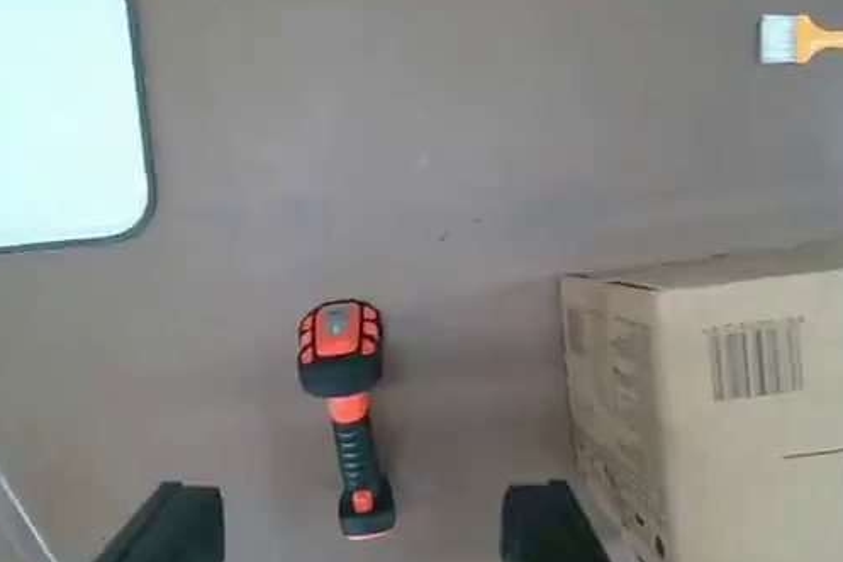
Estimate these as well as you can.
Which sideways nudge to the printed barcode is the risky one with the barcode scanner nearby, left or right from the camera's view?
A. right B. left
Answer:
B
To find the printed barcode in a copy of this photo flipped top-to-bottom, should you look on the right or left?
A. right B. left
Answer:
A
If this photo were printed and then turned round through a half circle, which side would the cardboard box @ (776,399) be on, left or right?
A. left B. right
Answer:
A
